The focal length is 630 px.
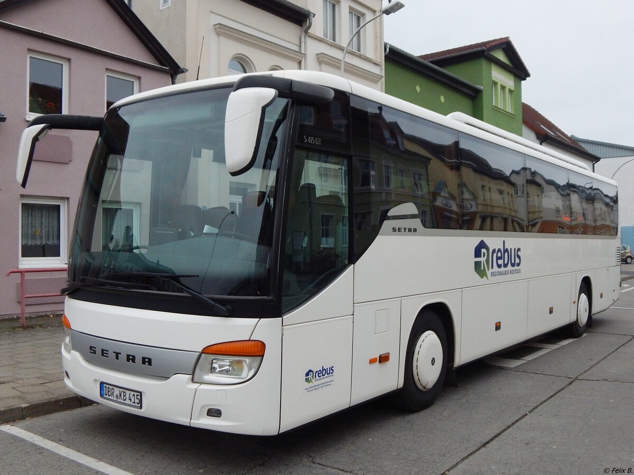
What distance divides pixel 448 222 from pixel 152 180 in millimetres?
3312

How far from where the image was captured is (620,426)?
5.87m

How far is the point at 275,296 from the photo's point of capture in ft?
14.3

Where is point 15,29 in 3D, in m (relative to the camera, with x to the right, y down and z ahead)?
(-5.82, -4.02, 12.15)

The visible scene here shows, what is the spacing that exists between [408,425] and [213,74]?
12.9 m

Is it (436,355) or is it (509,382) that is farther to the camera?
(509,382)

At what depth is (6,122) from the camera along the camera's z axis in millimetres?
12062

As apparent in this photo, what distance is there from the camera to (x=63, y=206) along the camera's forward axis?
13125 millimetres

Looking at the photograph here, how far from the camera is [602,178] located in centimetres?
1314

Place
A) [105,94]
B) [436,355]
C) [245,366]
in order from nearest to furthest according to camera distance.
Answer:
[245,366] → [436,355] → [105,94]

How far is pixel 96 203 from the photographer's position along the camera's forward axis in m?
5.25

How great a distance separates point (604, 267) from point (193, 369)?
425 inches

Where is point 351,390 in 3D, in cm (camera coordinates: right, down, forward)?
(28, 124, 509)

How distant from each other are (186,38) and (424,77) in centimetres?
1383

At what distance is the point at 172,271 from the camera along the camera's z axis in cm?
453

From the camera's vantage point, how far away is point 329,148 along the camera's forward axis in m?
5.00

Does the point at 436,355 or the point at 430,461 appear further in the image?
the point at 436,355

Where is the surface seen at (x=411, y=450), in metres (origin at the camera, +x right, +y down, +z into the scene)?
(0.78, 1.75, 5.17)

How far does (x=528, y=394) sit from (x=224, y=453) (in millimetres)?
3769

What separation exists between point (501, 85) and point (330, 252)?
31972 millimetres

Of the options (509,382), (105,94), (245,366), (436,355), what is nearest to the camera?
(245,366)

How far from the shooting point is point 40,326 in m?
11.1

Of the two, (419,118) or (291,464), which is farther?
(419,118)
